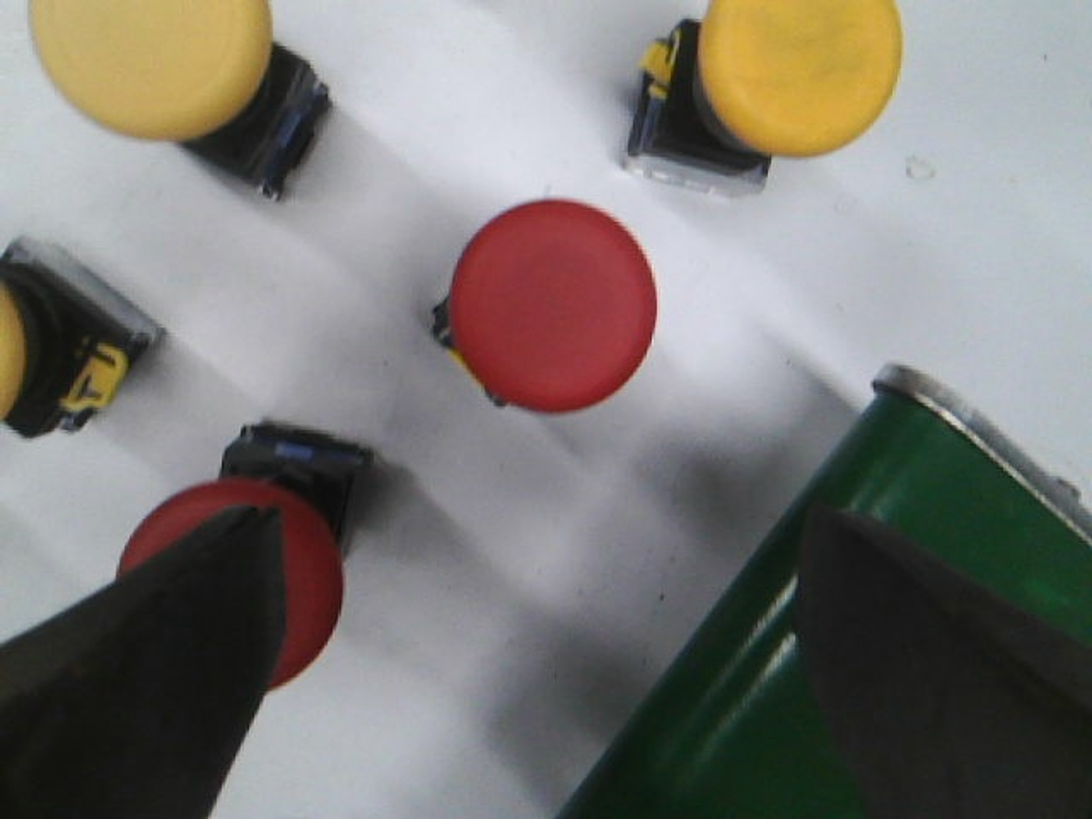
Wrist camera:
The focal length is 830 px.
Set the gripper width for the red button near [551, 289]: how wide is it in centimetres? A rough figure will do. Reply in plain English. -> The width of the red button near [551, 289] is 4 cm.
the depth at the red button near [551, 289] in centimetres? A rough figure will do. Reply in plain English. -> The photo places the red button near [551, 289] at a depth of 15 cm.
